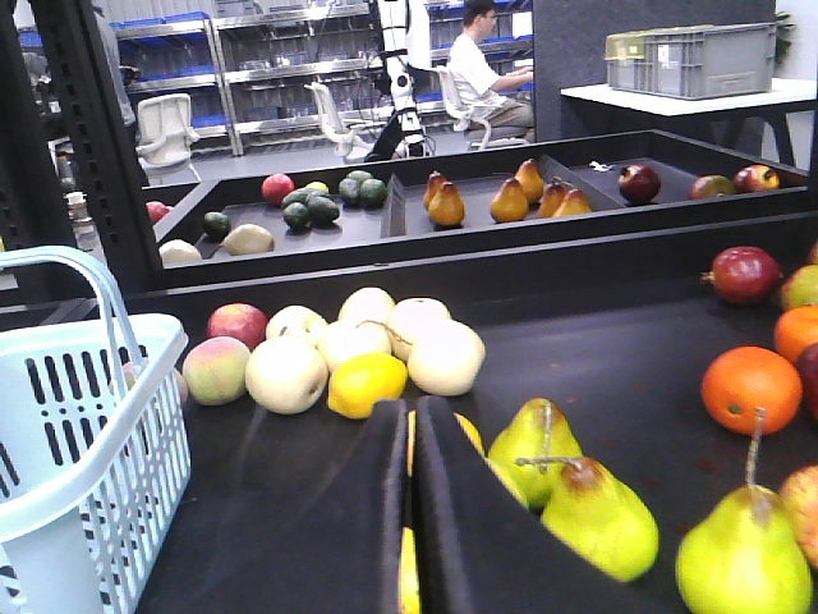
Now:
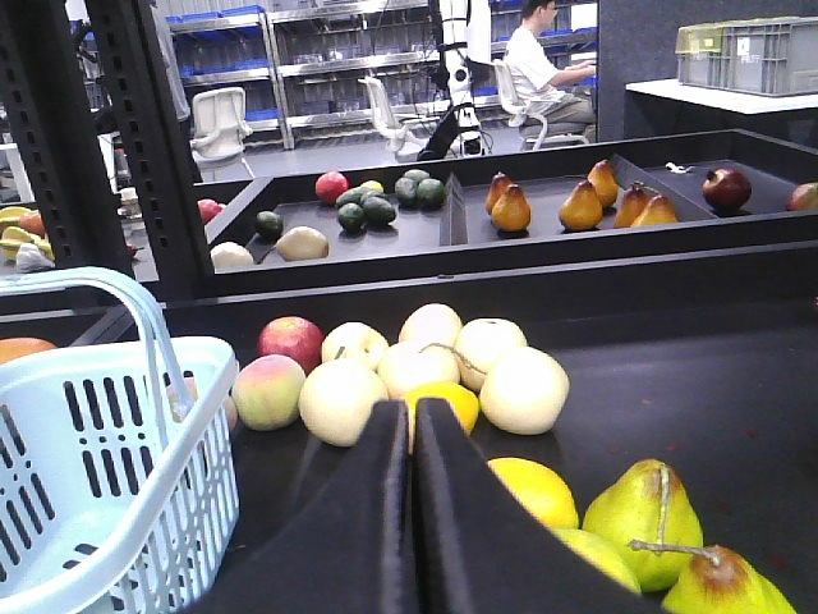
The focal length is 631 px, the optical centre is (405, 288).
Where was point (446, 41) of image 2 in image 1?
[387, 48]
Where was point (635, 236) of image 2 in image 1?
[552, 225]
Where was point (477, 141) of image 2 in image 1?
[420, 144]
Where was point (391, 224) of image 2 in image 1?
[336, 221]
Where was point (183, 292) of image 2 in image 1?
[133, 285]
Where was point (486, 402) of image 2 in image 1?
[413, 369]
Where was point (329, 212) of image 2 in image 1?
[276, 213]
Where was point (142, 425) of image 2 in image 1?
[100, 396]
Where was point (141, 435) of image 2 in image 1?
[99, 406]
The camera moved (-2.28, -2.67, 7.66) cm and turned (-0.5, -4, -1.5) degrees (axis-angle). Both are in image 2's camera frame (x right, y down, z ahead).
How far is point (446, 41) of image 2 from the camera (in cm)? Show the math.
In image 1: (387, 48)
Lens distortion: small
With the camera's turn undone = (387, 48) rotated by (0.5, 4, 1.5) degrees = (437, 42)
Disparity in x = 437 - 446 = -9 px, too small to triangulate
Estimated depth ≈ 221.3 cm
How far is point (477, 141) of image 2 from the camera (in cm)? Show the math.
In image 1: (420, 144)
Lens distortion: small
With the camera's turn undone = (420, 144) rotated by (0.5, 4, 1.5) degrees = (468, 139)
Disparity in x = 468 - 477 = -9 px, too small to triangulate
Estimated depth ≈ 232.3 cm
